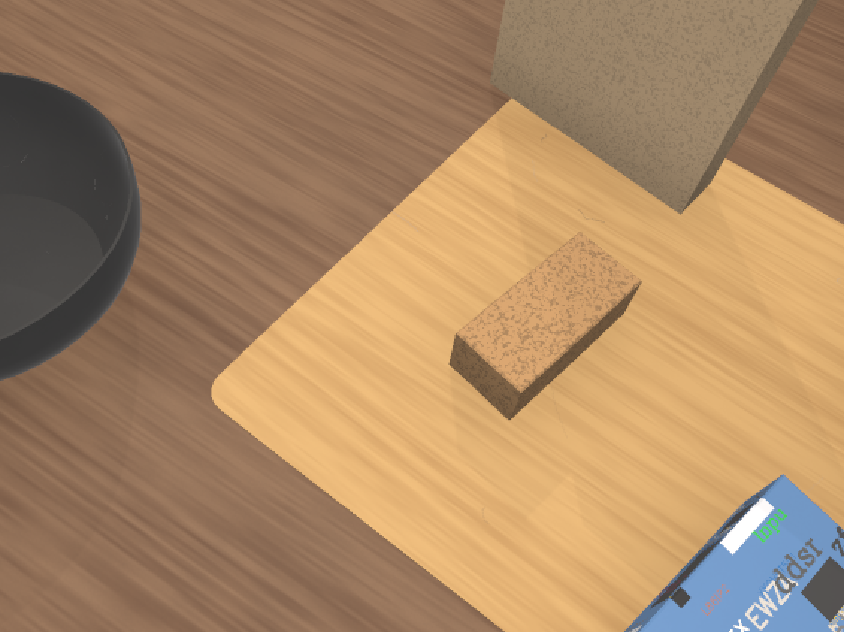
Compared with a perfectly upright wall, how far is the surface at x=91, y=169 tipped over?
approx. 33 degrees
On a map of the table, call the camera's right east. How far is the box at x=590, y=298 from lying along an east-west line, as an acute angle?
approx. 44 degrees
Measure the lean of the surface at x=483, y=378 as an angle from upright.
approx. 0 degrees
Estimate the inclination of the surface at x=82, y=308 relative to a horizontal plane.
approx. 85 degrees
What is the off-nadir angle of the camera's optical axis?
approx. 32 degrees
